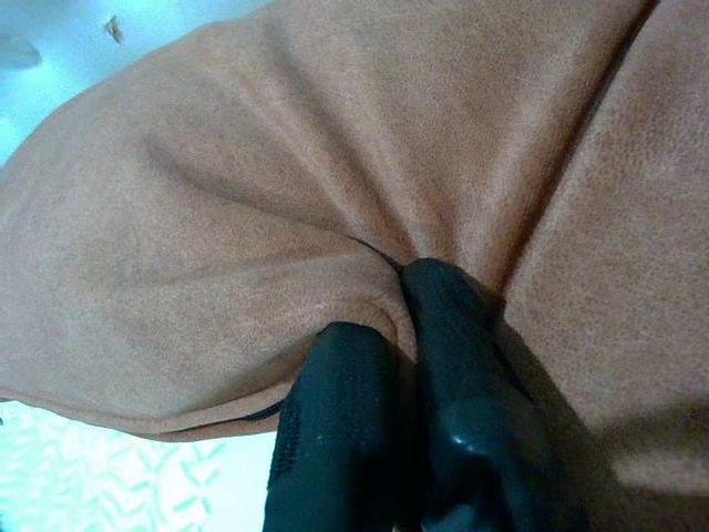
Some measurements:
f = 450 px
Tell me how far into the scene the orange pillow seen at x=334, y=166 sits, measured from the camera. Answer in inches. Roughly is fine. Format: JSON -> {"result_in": 4}
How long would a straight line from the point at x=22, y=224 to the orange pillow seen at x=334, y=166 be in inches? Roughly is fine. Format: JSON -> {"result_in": 5}
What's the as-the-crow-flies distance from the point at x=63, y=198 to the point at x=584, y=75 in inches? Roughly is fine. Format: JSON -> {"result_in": 6}
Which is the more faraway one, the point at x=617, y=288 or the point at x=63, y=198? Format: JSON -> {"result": "point at x=63, y=198"}
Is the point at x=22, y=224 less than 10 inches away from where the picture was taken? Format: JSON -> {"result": true}
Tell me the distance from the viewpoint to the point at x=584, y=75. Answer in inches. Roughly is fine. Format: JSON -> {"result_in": 3}
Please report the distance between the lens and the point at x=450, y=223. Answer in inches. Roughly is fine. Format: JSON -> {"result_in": 4}
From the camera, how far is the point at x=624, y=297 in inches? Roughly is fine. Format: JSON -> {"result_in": 3}
